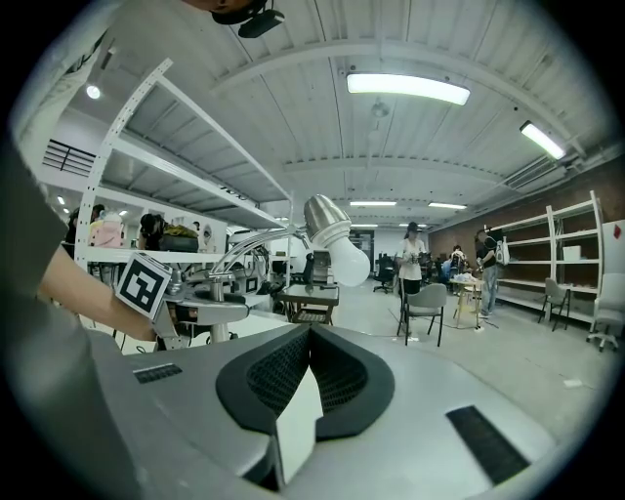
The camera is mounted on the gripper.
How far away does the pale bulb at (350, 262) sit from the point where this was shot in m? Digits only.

0.17

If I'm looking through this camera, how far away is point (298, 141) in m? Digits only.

2.05

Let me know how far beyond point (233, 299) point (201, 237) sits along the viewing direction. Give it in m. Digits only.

3.30

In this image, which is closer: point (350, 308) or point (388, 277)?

point (350, 308)

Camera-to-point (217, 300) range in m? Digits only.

0.21

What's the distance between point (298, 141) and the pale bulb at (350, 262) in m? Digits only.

2.57

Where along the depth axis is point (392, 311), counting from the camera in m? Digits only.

2.64

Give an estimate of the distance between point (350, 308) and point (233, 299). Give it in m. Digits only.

3.02

